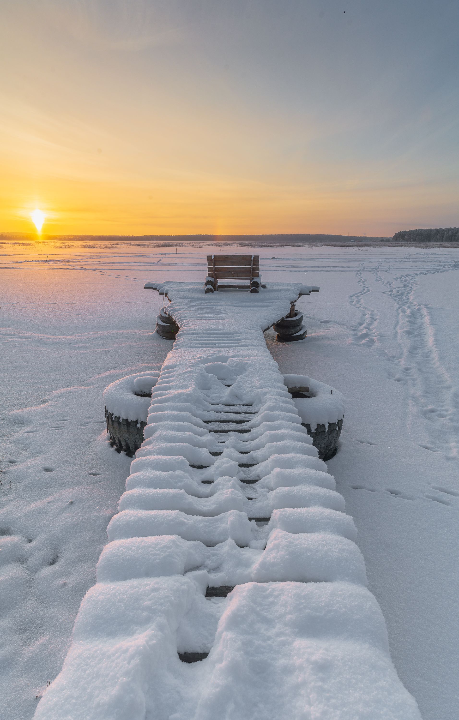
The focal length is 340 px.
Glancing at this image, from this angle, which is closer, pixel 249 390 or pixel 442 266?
pixel 249 390

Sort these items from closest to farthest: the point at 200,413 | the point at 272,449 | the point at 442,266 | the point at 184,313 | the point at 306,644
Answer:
the point at 306,644, the point at 272,449, the point at 200,413, the point at 184,313, the point at 442,266

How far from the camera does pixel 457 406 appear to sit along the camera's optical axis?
4.71m

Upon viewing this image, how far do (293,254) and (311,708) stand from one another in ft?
118

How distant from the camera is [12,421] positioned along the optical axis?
4172 millimetres

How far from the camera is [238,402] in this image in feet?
10.9

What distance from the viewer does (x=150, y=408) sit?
2965 mm

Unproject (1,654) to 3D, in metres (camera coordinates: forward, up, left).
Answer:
(1.86, -1.62, 1.25)

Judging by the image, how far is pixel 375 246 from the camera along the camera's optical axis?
54.1 metres

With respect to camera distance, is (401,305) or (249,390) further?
(401,305)

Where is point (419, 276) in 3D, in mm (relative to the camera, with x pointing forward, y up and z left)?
(17344, 4271, -9781)

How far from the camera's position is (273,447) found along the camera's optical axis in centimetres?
246

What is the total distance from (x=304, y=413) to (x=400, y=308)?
9.28 m

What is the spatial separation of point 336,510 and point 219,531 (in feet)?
2.22

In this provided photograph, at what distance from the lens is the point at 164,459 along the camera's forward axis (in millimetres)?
2260

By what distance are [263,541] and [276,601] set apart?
1.38ft

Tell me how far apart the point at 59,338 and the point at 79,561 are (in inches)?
246

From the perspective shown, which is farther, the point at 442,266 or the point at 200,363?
the point at 442,266

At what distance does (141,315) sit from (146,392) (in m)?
6.55

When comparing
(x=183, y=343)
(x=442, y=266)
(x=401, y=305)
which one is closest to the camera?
(x=183, y=343)

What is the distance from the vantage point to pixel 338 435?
352 cm

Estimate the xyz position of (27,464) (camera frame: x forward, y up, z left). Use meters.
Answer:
(3.40, -1.05, 2.04)

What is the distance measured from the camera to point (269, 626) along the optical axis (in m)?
1.29
